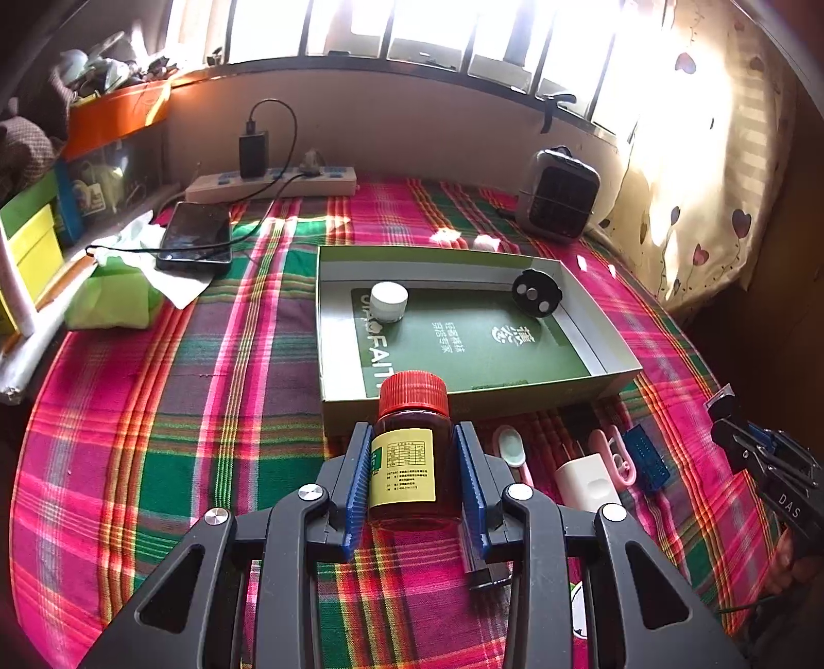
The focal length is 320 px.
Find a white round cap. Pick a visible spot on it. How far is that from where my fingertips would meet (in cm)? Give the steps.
Where the fingertips would meet: at (410, 432), depth ≈ 13.1 cm
White round cap: at (387, 300), depth ≈ 22.5 cm
Forward = object depth - fingertip depth = 22.5 - 13.1 = 9.4 cm
Right of the fingertips ≈ -1.7 cm
Down from the fingertips ≈ -7.0 cm
Distance = √(forward² + right² + down²) = √(9.4² + (-1.7)² + (-7.0)²) = 11.8 cm
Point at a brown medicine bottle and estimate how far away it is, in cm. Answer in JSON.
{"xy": [416, 468], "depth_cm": 9.1}
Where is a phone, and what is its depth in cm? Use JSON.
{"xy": [195, 224], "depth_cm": 26.7}
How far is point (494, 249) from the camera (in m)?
0.361
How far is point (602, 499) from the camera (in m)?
0.145
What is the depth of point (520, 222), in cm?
42.9
